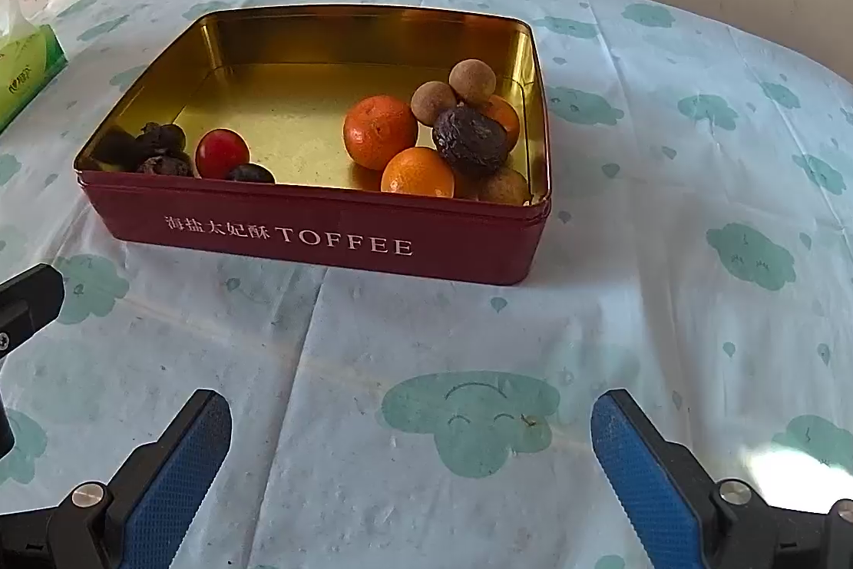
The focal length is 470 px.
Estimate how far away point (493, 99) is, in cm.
24.6
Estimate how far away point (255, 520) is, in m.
0.152
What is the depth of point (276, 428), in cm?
17.5
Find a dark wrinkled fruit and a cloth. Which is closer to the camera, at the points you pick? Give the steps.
Dark wrinkled fruit: at (472, 141), depth: about 21.2 cm
Cloth: at (399, 557), depth: about 14.7 cm
Depths: 14.7 < 21.2
Closer to the camera: cloth
